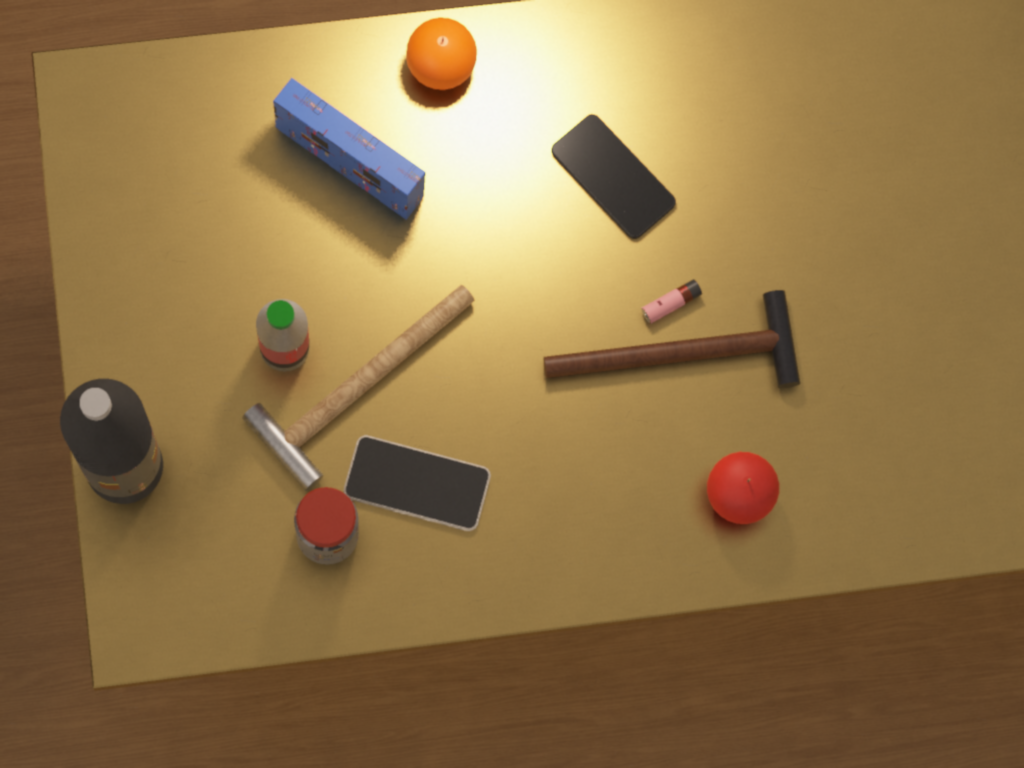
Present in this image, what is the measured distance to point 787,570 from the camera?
9.289 feet

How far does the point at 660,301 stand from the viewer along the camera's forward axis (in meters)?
2.88

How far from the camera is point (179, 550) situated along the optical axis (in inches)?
110.16

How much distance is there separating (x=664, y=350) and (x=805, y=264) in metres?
0.20

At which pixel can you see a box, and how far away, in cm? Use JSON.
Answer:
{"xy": [349, 148], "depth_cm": 282.4}

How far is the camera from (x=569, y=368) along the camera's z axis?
2.85 meters

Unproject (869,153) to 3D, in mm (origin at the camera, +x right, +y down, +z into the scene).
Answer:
(421, -272, 2955)

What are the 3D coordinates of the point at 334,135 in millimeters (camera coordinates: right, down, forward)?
(-200, -280, 2827)

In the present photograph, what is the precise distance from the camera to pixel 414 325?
2852 mm

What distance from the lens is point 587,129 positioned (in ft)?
9.62

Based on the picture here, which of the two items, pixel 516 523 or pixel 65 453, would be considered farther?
pixel 65 453

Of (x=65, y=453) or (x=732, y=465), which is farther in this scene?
(x=65, y=453)

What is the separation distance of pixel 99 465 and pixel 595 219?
2.202 ft

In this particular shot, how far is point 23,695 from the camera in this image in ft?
11.06

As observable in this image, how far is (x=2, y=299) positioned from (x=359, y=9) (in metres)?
0.66

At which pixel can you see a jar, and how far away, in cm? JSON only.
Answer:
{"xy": [326, 525], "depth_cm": 270.0}

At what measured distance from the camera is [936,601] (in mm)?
3471

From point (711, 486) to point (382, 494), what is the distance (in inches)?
14.52
